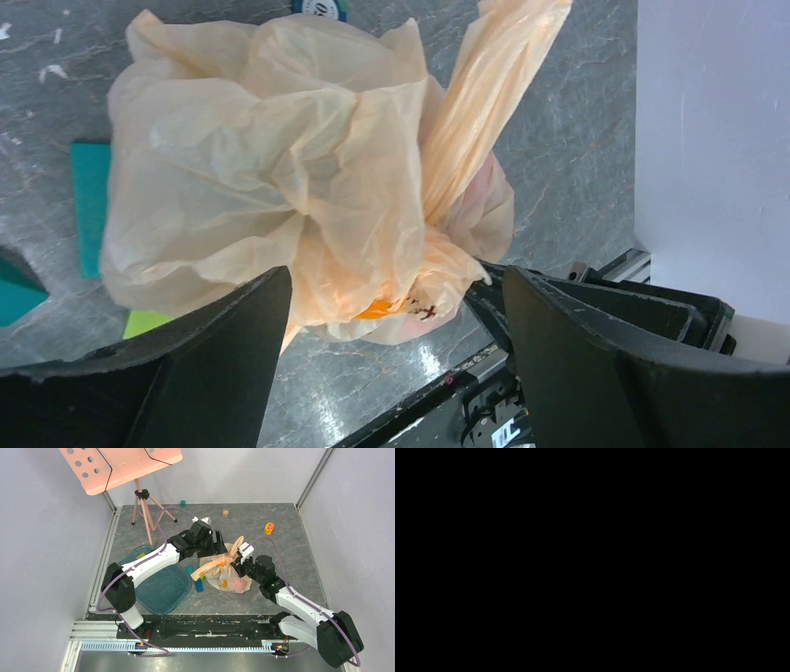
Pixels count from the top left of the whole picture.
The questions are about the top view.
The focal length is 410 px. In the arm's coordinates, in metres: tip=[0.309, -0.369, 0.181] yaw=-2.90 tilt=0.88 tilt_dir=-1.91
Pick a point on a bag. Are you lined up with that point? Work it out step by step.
Bag: pixel (281, 169)
Going straight down, the gripper lands at: (374, 265)
Gap right in the image: about -0.030 m
Gap up in the image: about 0.038 m
Image right, in the arm's axes = (cos(yaw), sin(yaw)) = (cos(-2.90), sin(-2.90)) = (-0.971, -0.239)
Image up, in the arm's axes = (-sin(yaw), cos(yaw)) = (0.239, -0.971)
Move = gap right * image right + gap up * image up = -0.030 * (-0.971, -0.239) + 0.038 * (0.239, -0.971) = (0.038, -0.030) m
Goal = tip + move = (0.309, -0.369) + (0.038, -0.030) = (0.347, -0.399) m
Length of the move = sqrt(0.038^2 + (-0.030)^2) = 0.048 m
Lined up (within 0.02 m)? 0.048 >= 0.02, so no
